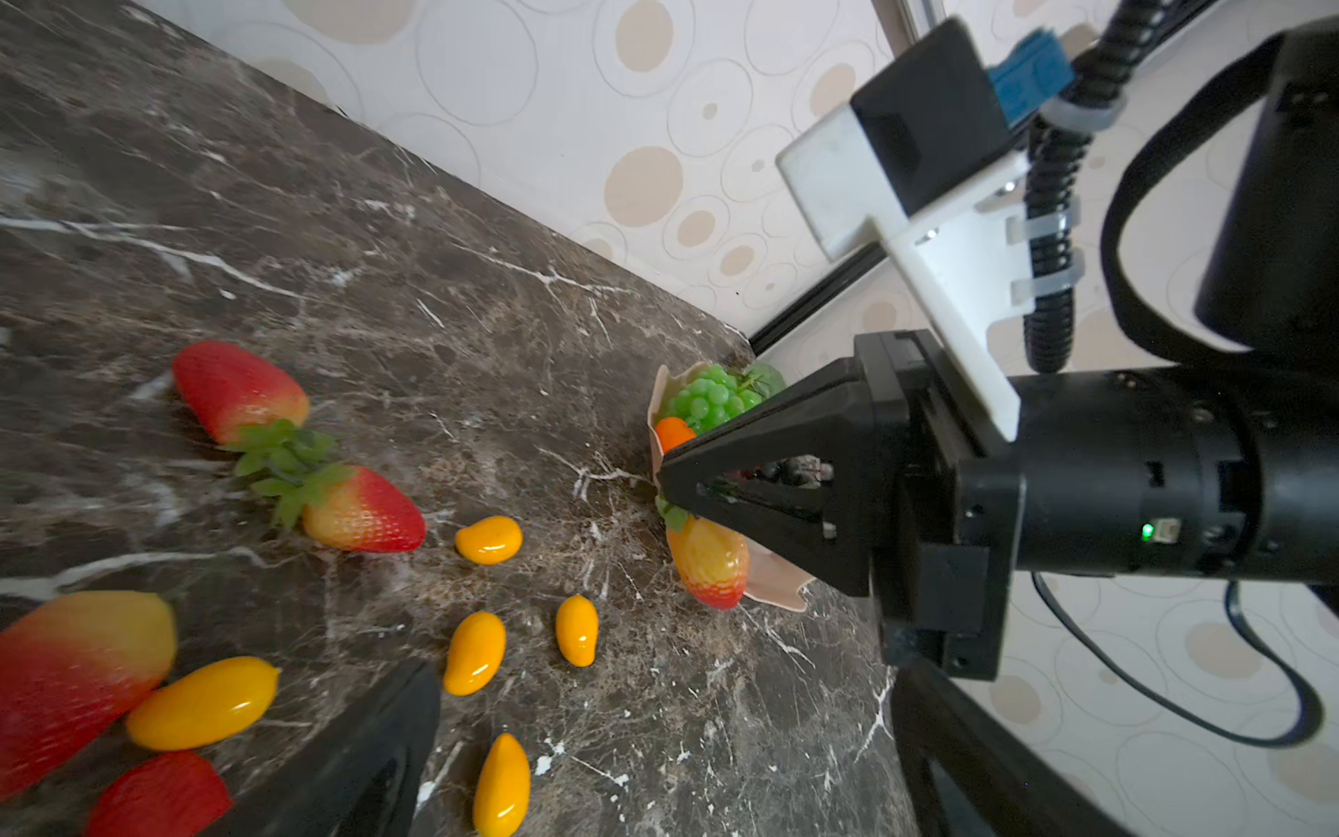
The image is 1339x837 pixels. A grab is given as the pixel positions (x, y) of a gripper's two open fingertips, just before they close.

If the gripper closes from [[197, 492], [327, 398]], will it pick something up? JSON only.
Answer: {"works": true}

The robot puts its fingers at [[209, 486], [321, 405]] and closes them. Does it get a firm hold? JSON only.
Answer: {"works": true}

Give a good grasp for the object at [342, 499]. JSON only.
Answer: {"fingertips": [[219, 527], [330, 402]]}

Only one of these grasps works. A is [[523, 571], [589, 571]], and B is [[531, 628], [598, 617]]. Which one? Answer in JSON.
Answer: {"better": "B", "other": "misses"}

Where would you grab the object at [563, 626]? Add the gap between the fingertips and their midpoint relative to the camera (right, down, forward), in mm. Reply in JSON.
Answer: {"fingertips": [[534, 623], [600, 640]], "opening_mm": 52, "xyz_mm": [-62, 130, 303]}

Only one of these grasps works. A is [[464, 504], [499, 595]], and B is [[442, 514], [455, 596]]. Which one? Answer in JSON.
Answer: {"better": "A", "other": "slips"}

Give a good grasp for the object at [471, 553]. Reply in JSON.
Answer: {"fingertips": [[474, 511], [492, 587]]}

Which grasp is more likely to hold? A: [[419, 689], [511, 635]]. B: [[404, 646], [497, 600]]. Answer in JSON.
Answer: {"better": "A", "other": "slips"}

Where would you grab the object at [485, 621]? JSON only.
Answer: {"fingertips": [[425, 644], [506, 672]]}

